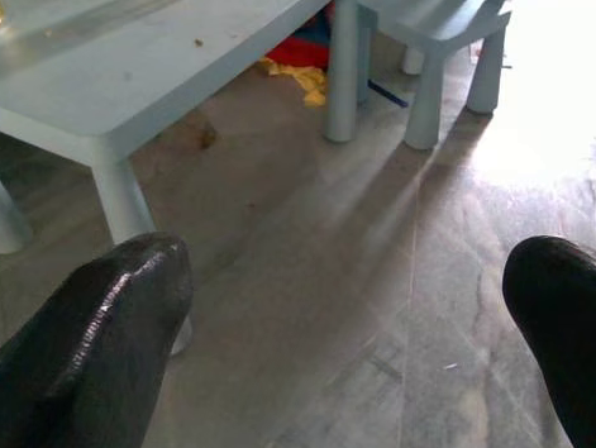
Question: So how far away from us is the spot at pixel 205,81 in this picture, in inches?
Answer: 27.2 inches

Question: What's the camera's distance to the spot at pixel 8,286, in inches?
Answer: 40.0 inches

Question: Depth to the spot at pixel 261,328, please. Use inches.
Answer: 37.1 inches

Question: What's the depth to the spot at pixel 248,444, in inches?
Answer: 32.1 inches

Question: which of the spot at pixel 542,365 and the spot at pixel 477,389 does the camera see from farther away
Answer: The spot at pixel 477,389

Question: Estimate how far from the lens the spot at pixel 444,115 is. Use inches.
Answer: 53.6 inches

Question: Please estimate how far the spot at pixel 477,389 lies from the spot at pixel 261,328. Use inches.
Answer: 15.5 inches

